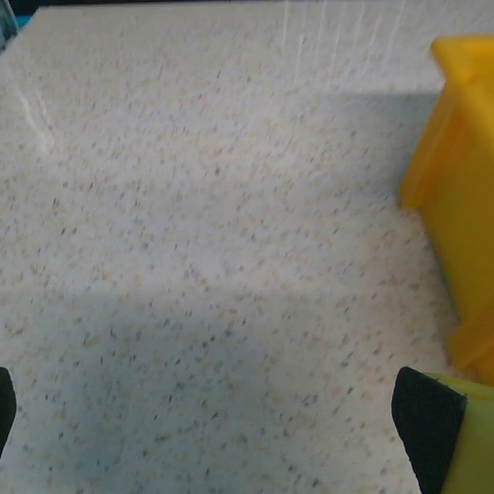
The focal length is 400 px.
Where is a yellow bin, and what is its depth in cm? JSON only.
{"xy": [466, 175], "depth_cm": 16.8}
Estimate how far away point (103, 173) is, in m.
0.26
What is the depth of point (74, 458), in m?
0.16
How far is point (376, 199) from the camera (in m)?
0.23
